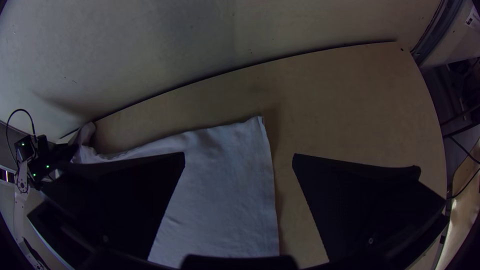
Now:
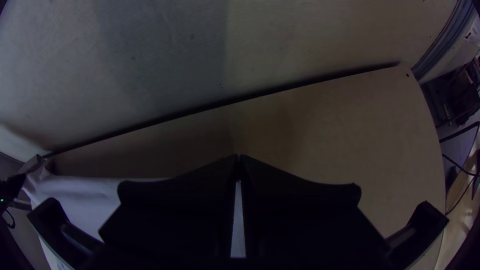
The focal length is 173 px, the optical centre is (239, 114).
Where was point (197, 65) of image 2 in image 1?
[239, 34]
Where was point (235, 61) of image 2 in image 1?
[264, 32]
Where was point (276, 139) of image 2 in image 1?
[293, 86]
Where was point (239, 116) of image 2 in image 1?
[266, 71]
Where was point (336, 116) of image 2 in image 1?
[336, 73]
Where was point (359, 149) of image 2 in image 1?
[356, 97]
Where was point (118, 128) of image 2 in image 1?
[167, 87]
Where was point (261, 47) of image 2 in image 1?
[280, 23]
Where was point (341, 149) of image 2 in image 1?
[341, 95]
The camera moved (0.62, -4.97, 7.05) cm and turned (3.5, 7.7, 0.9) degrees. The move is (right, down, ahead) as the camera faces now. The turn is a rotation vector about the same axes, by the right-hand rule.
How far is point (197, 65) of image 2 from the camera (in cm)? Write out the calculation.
Same point in image 1: (239, 34)
Lens distortion: too large to triangulate
Estimated depth ≈ 14.2 cm
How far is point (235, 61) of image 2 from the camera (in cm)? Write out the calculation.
Same point in image 1: (264, 32)
Lens distortion: too large to triangulate
Estimated depth ≈ 14.7 cm
